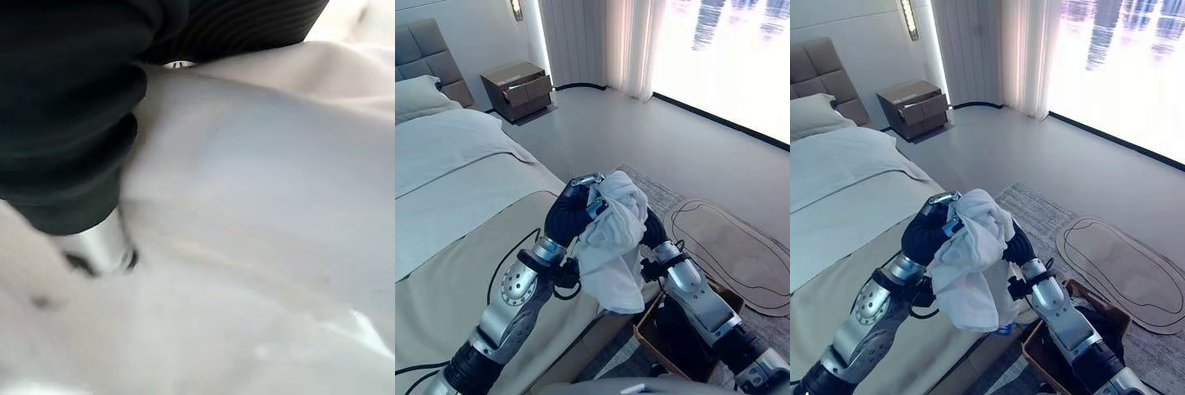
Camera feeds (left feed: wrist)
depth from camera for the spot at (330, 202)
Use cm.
Estimated at 9.8 cm.
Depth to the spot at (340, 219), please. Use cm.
Looks like 9.8 cm.
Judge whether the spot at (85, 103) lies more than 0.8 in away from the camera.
Yes.
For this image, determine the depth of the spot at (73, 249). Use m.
The camera is 0.078 m from the spot at (73, 249).
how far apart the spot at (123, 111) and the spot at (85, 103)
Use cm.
Best guess: 0.9 cm.
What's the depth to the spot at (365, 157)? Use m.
Close to 0.098 m.
